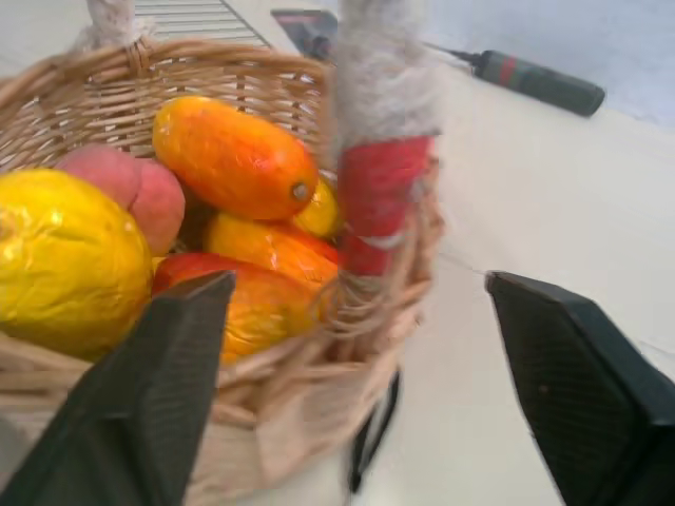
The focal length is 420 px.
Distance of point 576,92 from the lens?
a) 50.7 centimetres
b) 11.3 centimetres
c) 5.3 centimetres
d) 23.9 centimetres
a
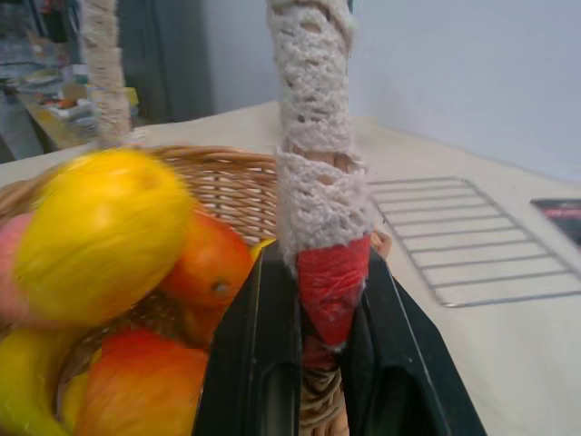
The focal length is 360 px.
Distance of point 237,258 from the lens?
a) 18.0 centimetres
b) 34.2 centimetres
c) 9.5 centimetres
a
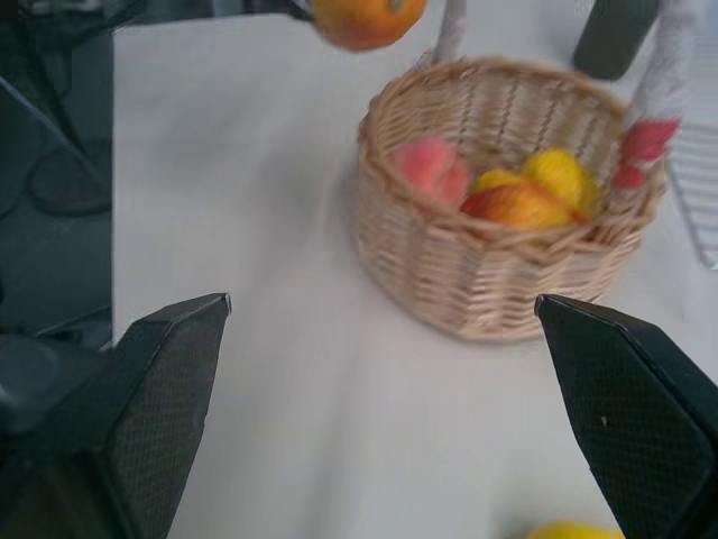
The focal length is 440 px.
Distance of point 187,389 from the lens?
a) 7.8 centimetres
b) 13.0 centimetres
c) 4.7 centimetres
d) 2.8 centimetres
a
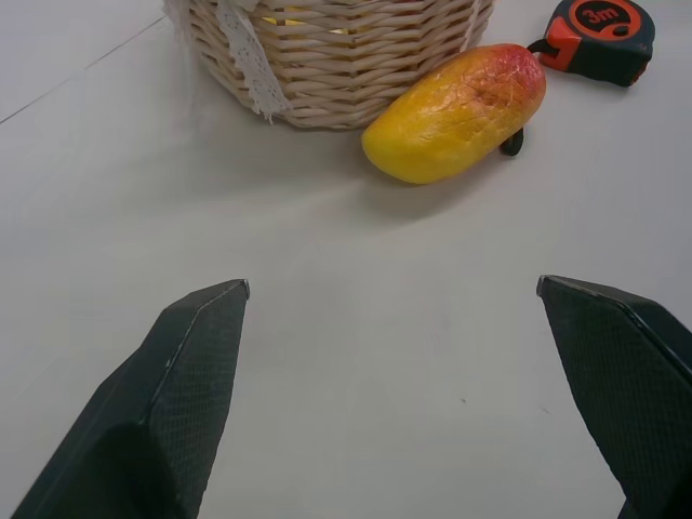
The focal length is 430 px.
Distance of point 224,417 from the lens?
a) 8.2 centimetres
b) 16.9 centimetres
a
